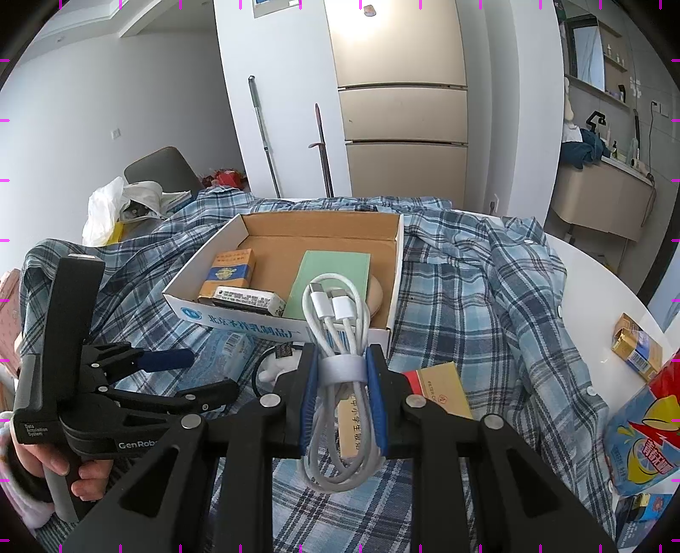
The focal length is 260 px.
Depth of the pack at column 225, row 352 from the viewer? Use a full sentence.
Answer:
The pack at column 225, row 352 has a depth from the camera of 19.7 centimetres.
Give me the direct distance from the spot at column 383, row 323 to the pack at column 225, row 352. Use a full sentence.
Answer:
Measured in 3D, the distance from the spot at column 383, row 323 to the pack at column 225, row 352 is 14.0 centimetres.
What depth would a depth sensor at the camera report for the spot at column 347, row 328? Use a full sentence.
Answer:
In this image, the depth of the spot at column 347, row 328 is roughly 12.4 centimetres.
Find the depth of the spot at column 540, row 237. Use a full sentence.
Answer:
The camera is separated from the spot at column 540, row 237 by 29.4 centimetres.
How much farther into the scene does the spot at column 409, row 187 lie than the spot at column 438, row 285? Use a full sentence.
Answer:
The spot at column 409, row 187 is more remote from the camera than the spot at column 438, row 285 by 80.5 centimetres.
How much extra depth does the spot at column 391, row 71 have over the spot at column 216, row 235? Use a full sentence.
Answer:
The extra depth of the spot at column 391, row 71 over the spot at column 216, row 235 is 42.4 centimetres.
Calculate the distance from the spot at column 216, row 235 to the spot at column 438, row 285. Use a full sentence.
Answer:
As the crow flies, the spot at column 216, row 235 to the spot at column 438, row 285 is 28.5 centimetres.
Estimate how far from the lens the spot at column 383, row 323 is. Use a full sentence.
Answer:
Looking through the camera, the spot at column 383, row 323 is about 23.0 centimetres away.
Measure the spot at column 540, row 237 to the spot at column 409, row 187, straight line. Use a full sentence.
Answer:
As the crow flies, the spot at column 540, row 237 to the spot at column 409, row 187 is 85.0 centimetres.
